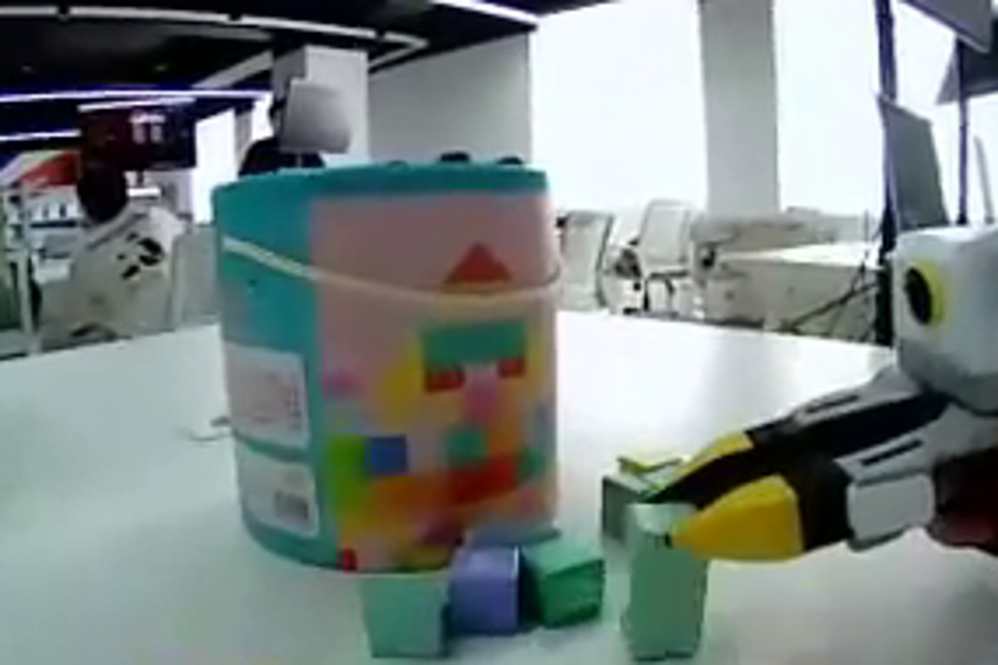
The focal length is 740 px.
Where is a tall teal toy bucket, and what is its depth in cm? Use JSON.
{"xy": [383, 288], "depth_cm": 33.6}
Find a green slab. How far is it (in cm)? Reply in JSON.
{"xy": [407, 603], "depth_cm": 28.8}
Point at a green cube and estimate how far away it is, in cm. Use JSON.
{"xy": [663, 628], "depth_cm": 27.8}
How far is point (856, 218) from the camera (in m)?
4.319
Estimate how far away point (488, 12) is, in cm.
545.8
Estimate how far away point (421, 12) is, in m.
5.712
